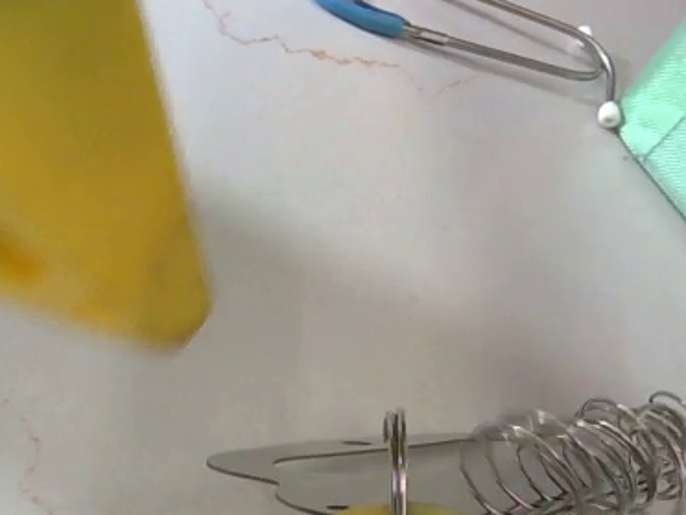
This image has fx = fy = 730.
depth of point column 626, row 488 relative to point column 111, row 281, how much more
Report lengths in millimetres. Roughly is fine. Point column 626, row 488 is farther by 131 mm.
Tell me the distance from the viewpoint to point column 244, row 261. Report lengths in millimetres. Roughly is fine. I'd estimate 246 mm.
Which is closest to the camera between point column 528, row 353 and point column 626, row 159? Going with point column 528, row 353.
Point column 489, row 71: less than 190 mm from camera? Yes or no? no
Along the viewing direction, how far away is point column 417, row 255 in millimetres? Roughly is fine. Point column 417, row 255 sits about 276 mm away.
